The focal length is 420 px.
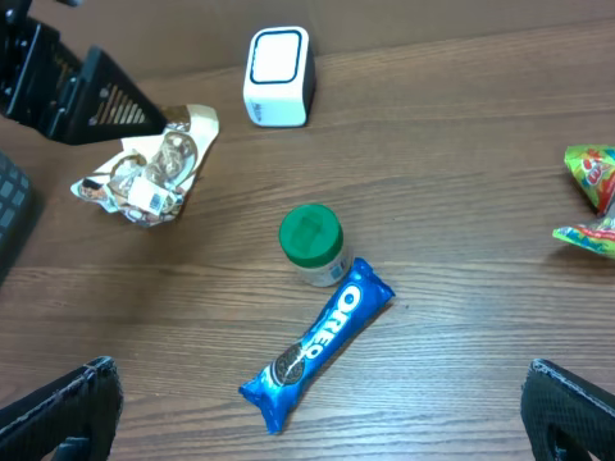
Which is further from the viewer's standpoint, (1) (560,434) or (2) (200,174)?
(2) (200,174)

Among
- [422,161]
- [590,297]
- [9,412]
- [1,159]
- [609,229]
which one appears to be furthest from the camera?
[1,159]

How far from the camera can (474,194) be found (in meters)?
0.50

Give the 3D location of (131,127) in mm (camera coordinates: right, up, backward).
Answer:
(-136, 80, -323)

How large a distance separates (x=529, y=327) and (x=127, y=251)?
0.51 meters

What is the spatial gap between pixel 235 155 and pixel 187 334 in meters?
0.27

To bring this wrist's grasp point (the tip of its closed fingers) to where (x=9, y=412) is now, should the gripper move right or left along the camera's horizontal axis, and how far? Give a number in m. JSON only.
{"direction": "left", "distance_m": 0.051}

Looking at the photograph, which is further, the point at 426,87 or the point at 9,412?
the point at 426,87

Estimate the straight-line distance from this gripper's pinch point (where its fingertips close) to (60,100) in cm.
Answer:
27.7

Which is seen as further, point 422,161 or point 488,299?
point 422,161

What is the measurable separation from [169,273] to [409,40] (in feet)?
1.64

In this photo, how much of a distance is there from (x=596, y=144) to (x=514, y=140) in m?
0.09

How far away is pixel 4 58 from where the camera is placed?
0.27 meters

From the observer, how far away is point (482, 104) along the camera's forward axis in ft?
1.83

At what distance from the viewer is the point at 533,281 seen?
433 millimetres

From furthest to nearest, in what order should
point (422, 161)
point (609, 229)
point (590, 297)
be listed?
point (422, 161)
point (590, 297)
point (609, 229)

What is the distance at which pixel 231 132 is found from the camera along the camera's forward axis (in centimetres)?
64.9

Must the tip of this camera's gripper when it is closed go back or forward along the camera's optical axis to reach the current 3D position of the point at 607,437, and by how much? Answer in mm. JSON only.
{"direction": "back", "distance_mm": 28}

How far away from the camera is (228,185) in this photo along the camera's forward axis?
0.60 m

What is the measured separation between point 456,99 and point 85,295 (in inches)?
22.76

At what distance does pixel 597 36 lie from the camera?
1.855ft

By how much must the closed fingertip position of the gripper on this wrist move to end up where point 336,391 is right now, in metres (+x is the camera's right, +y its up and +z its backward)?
(0.028, -0.133, -0.336)

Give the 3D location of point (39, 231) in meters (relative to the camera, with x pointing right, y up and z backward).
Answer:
(-0.414, -0.001, -0.649)

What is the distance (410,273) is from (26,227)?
57.2 centimetres

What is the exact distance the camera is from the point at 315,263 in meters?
0.43

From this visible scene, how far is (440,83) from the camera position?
594 mm

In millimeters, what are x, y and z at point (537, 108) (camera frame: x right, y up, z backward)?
(303, 161, -534)
